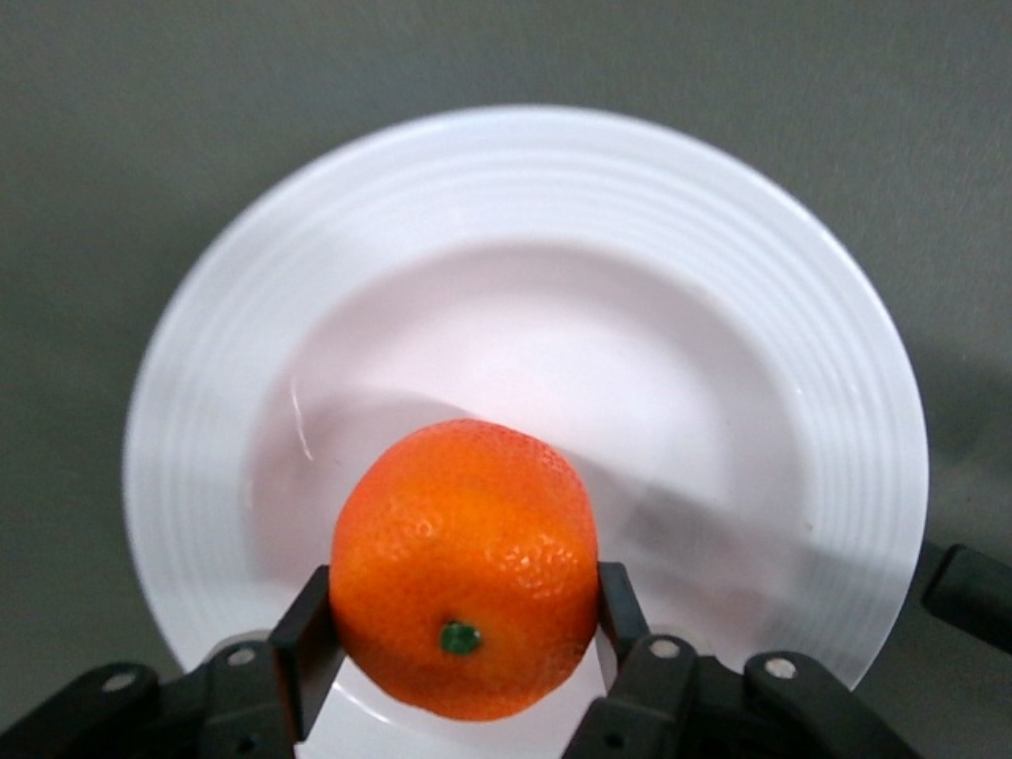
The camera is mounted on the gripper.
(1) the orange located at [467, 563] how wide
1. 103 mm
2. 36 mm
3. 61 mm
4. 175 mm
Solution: 3.
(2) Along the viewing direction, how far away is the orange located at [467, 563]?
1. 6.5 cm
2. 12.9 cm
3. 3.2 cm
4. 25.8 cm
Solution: 2.
